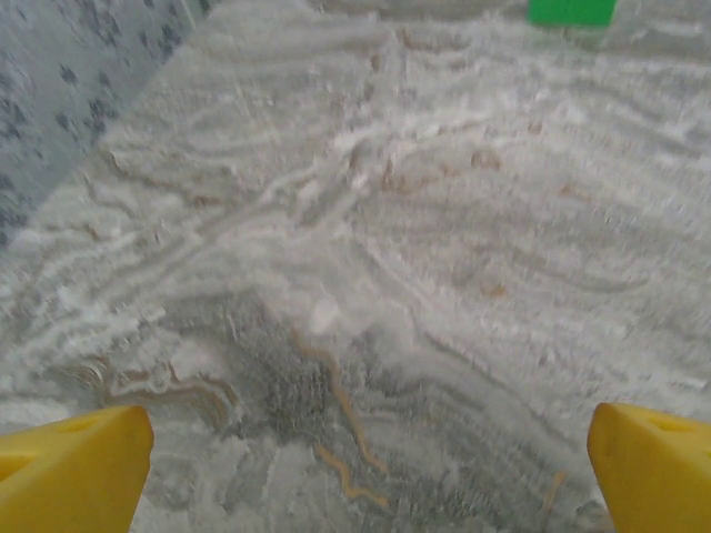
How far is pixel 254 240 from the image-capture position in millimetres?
200

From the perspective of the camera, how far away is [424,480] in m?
0.131

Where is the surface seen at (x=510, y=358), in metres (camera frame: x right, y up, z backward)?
(0.052, -0.031, -0.150)

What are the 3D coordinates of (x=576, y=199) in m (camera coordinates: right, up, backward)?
(0.093, 0.029, -0.187)

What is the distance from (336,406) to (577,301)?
0.095 m

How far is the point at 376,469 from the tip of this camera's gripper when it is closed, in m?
0.051

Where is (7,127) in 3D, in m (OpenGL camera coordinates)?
(-0.225, 0.089, -0.274)

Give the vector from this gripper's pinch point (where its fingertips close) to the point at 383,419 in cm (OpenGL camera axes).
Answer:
(0.6, -1.5, -5.1)

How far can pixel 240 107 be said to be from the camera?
0.882 ft

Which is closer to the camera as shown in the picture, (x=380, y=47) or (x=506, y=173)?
(x=506, y=173)

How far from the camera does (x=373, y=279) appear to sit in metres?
0.178

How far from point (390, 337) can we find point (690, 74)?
21.3cm

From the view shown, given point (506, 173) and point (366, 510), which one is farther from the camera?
point (506, 173)

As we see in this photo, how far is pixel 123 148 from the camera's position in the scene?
262 mm

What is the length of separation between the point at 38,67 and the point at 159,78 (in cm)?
7.6

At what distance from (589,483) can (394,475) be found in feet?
0.184

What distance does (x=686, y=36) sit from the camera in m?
0.244

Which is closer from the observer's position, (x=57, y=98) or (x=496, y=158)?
(x=496, y=158)

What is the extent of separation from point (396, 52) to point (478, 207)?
5.69 inches

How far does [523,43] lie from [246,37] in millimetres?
199

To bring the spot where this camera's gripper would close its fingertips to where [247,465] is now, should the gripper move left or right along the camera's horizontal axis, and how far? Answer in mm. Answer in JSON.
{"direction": "left", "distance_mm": 38}

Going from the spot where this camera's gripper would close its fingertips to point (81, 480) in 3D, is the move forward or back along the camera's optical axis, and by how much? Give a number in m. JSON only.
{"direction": "back", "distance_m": 0.020}

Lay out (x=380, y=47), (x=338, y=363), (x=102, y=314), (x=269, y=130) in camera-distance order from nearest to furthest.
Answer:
1. (x=338, y=363)
2. (x=102, y=314)
3. (x=269, y=130)
4. (x=380, y=47)

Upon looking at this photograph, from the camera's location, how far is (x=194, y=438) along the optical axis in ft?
0.490

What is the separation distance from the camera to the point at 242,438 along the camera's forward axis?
0.147 m

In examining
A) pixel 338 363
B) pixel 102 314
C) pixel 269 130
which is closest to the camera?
pixel 338 363

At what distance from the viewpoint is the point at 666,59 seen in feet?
0.770
